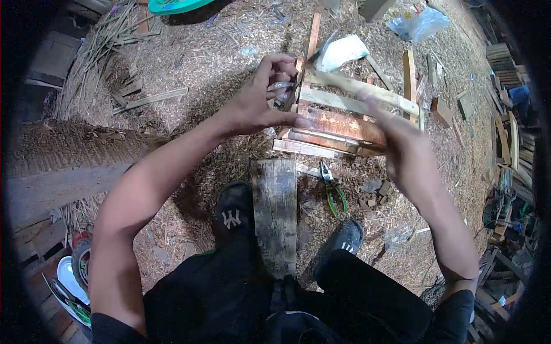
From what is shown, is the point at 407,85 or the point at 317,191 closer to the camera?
the point at 407,85

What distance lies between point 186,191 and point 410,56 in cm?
70.2

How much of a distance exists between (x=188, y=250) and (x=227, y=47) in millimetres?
695

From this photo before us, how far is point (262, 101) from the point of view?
22.5cm

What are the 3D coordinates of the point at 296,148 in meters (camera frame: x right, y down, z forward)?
(0.052, -0.081, 0.487)

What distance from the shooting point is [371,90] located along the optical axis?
0.779 ft

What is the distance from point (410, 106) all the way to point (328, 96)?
166mm

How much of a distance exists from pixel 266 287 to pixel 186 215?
355mm

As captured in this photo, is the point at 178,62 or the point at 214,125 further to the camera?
the point at 178,62

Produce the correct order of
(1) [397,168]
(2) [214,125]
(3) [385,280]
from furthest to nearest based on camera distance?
(3) [385,280]
(2) [214,125]
(1) [397,168]

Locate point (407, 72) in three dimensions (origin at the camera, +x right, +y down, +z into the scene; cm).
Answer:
(27.0, -21.9, 24.2)

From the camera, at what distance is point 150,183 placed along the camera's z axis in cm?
19.0

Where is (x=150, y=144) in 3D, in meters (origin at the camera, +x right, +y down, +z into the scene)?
(-0.265, -0.068, 0.290)

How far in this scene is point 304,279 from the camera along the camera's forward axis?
21.34 inches

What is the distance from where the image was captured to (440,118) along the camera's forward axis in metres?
0.46

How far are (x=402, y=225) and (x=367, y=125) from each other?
1.676 feet

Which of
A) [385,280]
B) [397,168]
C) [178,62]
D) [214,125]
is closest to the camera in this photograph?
[397,168]

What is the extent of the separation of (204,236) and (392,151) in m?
0.59

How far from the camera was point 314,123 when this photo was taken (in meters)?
0.24

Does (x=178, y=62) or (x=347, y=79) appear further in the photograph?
(x=178, y=62)

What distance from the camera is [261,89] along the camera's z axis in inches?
8.74

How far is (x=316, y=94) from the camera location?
0.786 ft

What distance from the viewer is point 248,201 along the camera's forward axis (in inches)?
19.00
